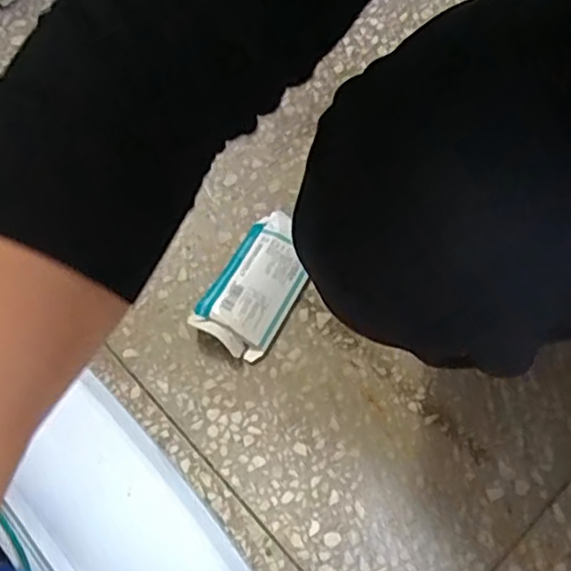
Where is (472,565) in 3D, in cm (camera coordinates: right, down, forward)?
(15.5, 23.4, 54.4)

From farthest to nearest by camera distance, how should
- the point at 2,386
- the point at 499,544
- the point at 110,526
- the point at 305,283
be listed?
the point at 305,283 → the point at 499,544 → the point at 110,526 → the point at 2,386

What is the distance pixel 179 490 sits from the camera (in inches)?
21.11

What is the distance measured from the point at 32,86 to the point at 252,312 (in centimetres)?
38.4

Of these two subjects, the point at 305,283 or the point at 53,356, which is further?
the point at 305,283

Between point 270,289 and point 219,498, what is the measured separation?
196mm

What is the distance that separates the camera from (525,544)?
55.1 centimetres

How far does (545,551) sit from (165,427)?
343 millimetres

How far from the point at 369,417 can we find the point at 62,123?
419 mm

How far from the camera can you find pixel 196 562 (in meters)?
0.497

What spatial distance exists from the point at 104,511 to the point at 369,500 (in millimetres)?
225

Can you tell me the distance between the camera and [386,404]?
0.593m

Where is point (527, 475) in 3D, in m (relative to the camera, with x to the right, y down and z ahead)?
(0.210, 0.166, 0.571)

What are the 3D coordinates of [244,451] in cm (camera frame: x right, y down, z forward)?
(-3.7, 15.0, 57.8)

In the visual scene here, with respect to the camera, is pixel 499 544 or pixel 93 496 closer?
pixel 93 496

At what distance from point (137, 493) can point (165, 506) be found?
0.98 inches

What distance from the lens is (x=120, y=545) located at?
48.1 cm

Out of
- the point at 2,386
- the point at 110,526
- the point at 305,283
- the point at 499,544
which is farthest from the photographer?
the point at 305,283

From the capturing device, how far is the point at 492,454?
0.579 m

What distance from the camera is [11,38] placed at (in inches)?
29.74

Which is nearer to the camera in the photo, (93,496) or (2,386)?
(2,386)

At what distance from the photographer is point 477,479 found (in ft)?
1.873

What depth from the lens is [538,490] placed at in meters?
0.565
